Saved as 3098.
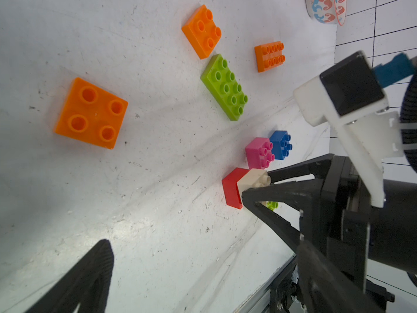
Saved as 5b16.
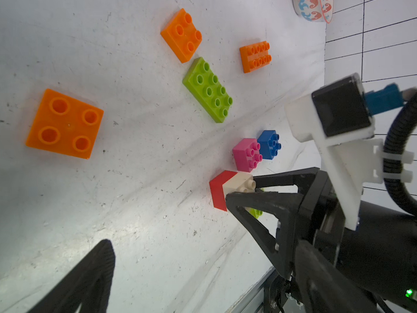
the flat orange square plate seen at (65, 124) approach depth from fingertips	4.2 cm
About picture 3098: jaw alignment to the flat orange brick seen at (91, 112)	left: 6.7 cm / up: 4.9 cm
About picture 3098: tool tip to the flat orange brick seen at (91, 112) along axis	4.6 cm
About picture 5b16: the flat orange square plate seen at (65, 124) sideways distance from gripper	left: 8.2 cm
